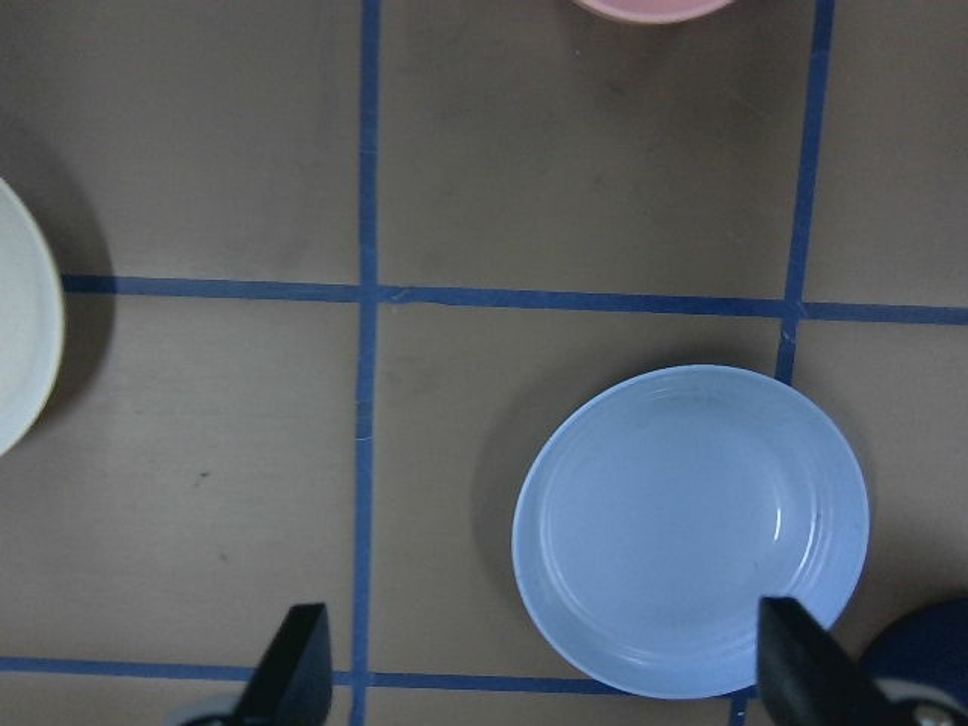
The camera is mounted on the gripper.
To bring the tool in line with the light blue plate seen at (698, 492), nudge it right.
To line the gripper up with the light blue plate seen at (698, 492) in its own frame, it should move 0.11 m right and 0.05 m down.
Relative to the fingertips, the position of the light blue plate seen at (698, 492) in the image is higher.
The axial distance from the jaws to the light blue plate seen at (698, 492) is 0.25 m.
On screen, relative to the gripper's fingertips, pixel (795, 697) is lower.
